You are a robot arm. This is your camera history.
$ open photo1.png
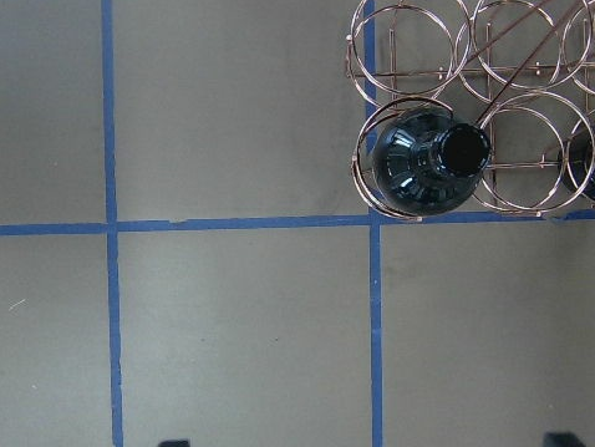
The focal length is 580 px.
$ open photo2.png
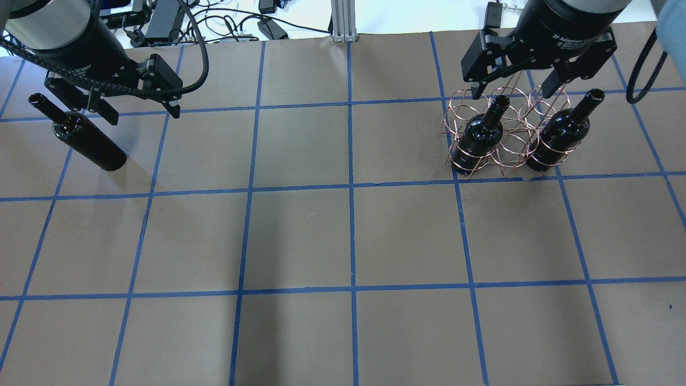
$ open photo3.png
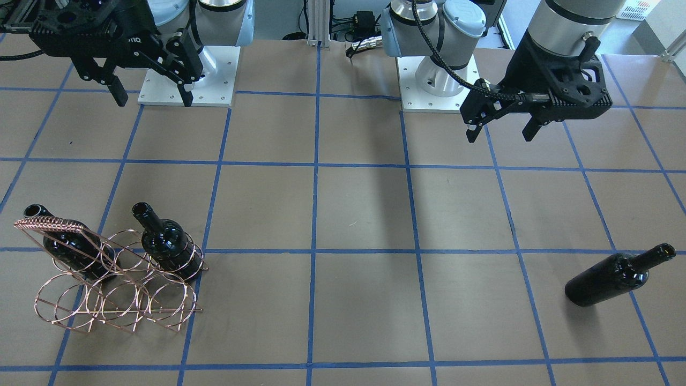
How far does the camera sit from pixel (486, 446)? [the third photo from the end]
Roughly 522mm from the viewpoint.
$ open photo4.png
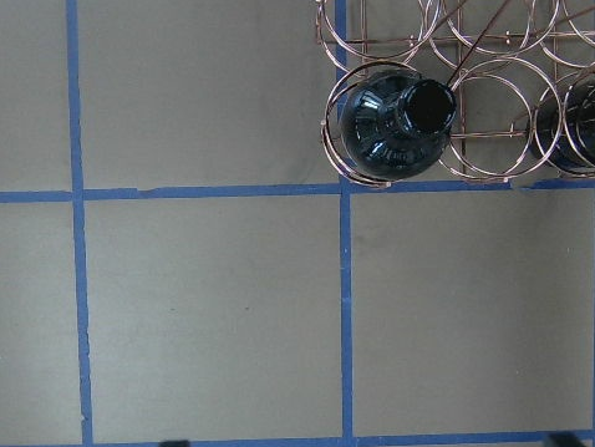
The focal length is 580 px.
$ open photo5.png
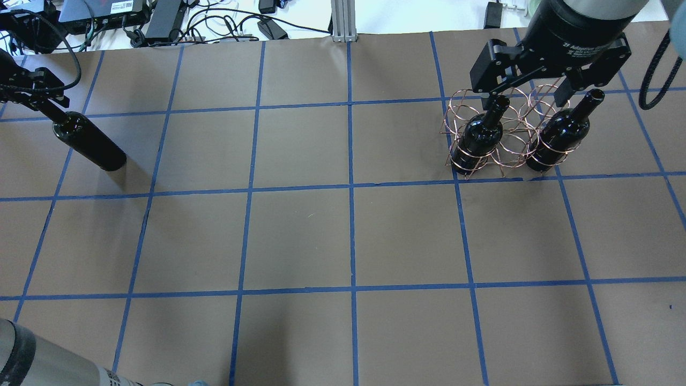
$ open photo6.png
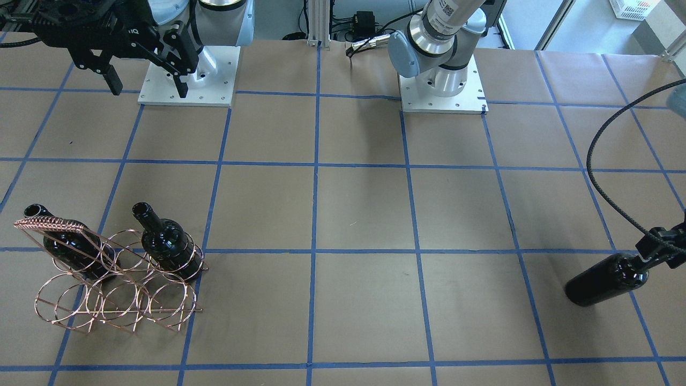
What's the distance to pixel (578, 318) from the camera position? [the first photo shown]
It's about 514mm away.
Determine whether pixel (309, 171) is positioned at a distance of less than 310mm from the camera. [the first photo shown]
no
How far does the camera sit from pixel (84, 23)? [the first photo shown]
Depth: 544mm.
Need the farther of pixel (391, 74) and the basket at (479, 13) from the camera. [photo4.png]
Looks like the basket at (479, 13).
